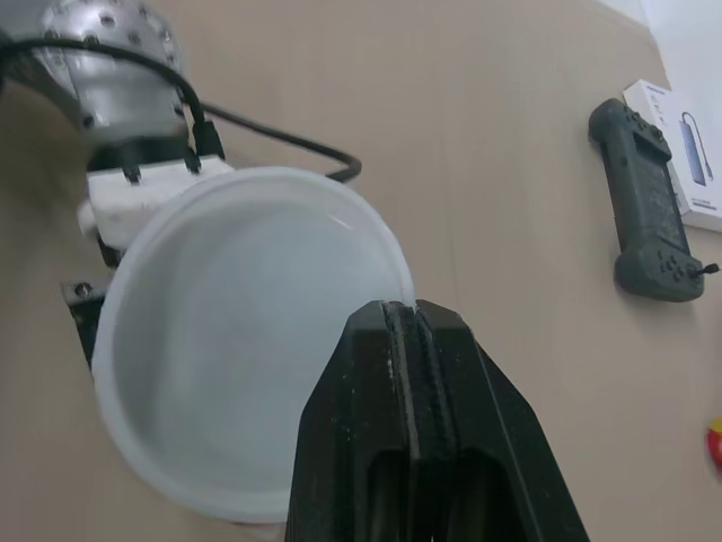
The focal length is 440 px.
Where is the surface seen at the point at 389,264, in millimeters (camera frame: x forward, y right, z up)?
(108, 6, 2)

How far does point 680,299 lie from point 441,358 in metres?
0.429

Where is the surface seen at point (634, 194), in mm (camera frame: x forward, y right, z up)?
(413, 258, 72)

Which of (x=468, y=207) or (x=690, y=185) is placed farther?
(x=690, y=185)

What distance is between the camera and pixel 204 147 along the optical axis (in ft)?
0.745

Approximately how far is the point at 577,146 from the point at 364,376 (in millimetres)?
462

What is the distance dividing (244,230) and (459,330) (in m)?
0.057

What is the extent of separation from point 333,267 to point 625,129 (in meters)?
0.445

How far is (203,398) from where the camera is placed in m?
0.098

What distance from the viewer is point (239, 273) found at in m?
0.105

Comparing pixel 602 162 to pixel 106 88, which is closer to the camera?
pixel 106 88

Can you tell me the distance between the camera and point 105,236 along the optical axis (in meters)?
0.151

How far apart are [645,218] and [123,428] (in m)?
0.453

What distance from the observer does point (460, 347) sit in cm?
7.0

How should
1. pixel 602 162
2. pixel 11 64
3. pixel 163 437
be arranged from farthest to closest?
pixel 602 162 → pixel 11 64 → pixel 163 437

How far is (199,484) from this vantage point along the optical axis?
0.086 m

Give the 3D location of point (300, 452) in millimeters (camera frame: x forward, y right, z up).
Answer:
(61, -9, -25)

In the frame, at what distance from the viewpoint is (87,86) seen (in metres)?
0.194

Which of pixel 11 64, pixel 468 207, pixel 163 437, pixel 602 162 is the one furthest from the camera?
pixel 602 162

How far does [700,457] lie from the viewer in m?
0.361

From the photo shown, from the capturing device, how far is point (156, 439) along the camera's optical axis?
87 millimetres

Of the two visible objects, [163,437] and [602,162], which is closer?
[163,437]

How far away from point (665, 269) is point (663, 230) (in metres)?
0.051
